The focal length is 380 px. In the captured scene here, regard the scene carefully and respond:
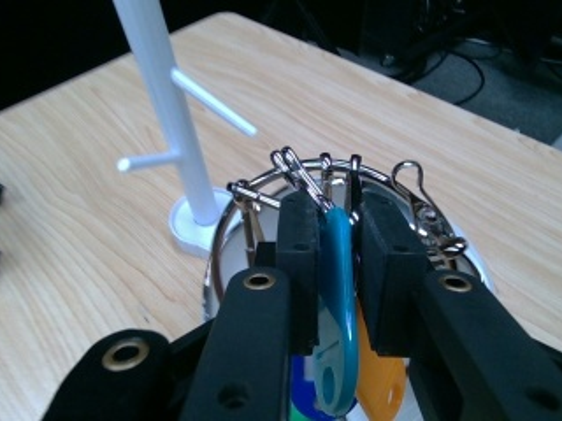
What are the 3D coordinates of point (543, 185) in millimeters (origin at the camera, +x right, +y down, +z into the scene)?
(224, -22, 311)

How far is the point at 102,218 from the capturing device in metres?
0.33

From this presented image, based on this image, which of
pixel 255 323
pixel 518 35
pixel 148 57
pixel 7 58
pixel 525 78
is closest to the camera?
pixel 255 323

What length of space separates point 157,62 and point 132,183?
0.18 meters

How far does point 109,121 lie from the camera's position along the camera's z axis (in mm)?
412

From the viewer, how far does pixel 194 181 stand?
261 millimetres

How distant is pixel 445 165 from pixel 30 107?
0.45 m

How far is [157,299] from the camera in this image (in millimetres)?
276

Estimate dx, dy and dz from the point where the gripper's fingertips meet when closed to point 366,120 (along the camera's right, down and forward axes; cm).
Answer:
(7.1, -9.8, 27.2)

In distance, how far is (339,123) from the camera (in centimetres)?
38.3

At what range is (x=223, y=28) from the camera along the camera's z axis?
528 millimetres

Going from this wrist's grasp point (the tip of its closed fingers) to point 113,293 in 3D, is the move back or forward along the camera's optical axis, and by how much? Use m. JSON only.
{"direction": "forward", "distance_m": 0.170}

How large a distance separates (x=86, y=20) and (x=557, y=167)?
98.2cm

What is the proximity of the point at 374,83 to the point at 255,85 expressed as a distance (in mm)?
135

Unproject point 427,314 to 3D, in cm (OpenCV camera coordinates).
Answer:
(2.7, 1.9, 6.7)

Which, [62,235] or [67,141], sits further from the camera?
[67,141]

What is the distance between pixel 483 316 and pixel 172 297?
246 mm

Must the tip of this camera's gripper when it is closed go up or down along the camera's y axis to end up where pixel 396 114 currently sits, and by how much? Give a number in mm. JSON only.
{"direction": "up", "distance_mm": 105}

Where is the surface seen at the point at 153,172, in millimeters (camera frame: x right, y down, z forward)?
(-117, -35, 359)

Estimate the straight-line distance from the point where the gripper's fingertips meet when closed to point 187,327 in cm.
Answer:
18.3

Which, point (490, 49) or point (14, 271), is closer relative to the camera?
point (14, 271)

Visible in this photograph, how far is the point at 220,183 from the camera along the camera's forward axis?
1.134ft

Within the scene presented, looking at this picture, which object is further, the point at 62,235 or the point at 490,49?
the point at 490,49

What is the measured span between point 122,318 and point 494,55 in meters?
1.87

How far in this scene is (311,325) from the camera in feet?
0.26

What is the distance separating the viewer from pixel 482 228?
0.947 feet

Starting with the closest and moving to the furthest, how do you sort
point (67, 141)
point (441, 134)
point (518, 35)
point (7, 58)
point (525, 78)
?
1. point (441, 134)
2. point (67, 141)
3. point (7, 58)
4. point (518, 35)
5. point (525, 78)
